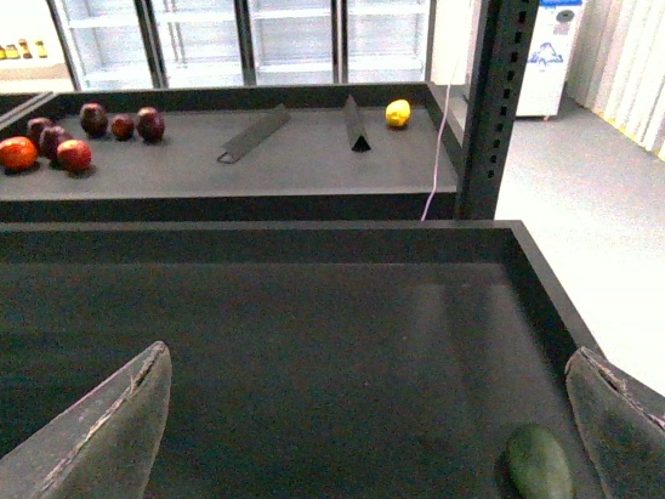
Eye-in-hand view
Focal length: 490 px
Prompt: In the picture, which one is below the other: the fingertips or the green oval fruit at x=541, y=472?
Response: The green oval fruit at x=541, y=472.

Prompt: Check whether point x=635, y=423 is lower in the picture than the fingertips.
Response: Yes.

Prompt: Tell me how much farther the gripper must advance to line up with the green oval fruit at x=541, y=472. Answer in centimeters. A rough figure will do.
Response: Roughly 21cm.

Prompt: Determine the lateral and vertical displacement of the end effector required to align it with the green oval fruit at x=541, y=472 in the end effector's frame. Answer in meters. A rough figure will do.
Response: Right by 0.19m / down by 0.33m.

